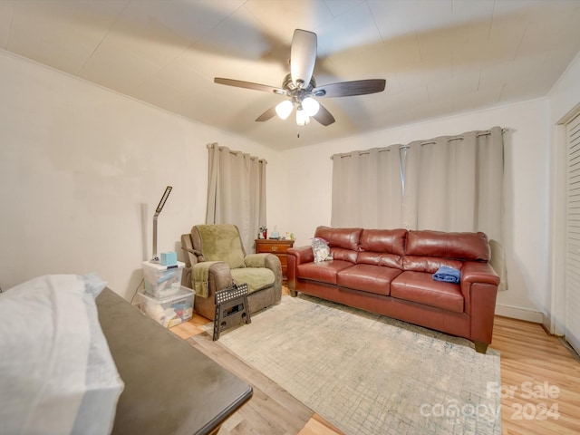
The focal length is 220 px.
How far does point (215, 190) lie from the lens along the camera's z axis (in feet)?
10.9

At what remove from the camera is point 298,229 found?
4.47 metres

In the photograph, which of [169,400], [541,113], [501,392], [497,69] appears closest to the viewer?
[169,400]

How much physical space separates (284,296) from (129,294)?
6.20ft

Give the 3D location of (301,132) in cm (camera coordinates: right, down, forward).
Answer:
(18, -137, 363)

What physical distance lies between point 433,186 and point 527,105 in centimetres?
125

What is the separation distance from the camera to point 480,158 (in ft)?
9.11

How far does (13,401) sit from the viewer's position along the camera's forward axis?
38cm

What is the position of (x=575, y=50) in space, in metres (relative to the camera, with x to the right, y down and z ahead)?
(2.28, -1.34, 1.79)

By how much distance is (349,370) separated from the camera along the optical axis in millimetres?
1696

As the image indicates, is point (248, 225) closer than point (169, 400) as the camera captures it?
No

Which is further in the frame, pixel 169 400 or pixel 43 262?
pixel 43 262

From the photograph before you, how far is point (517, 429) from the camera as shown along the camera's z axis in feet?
4.11

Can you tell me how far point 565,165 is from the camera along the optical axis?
2221 mm

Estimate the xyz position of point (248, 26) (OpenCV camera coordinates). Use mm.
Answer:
(-293, -1357, 1591)

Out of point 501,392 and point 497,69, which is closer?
point 501,392

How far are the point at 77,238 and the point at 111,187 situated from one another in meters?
0.61

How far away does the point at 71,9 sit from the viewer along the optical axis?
1.50 metres

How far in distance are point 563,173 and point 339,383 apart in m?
2.95

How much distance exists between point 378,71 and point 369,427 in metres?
2.68

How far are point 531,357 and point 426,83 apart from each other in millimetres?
2632

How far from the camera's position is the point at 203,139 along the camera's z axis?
3289 millimetres

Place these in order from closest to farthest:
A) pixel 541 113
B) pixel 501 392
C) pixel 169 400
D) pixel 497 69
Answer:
1. pixel 169 400
2. pixel 501 392
3. pixel 497 69
4. pixel 541 113
